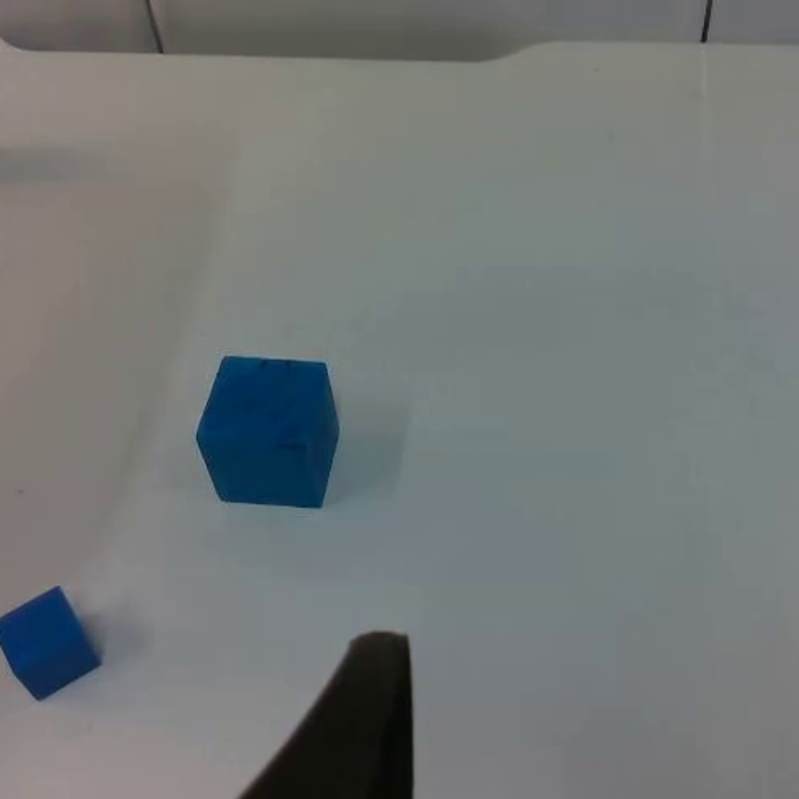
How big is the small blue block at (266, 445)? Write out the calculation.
Actual size ≈ 6.6 cm
Endpoints: (263, 502), (272, 359)
Apparent size = √((272 - 263)² + (502 - 359)²) = 143 px
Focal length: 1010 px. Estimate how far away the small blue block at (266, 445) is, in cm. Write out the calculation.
Depth = focal length · actual size / apparent size = 1010 · 6.6 / 143 = 46.6 cm
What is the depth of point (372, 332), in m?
0.545
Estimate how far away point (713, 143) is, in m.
0.640
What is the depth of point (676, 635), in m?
0.422
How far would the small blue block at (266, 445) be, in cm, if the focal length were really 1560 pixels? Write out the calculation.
Depth = focal length · actual size / apparent size = 1560 · 6.6 / 143 = 72.0 cm
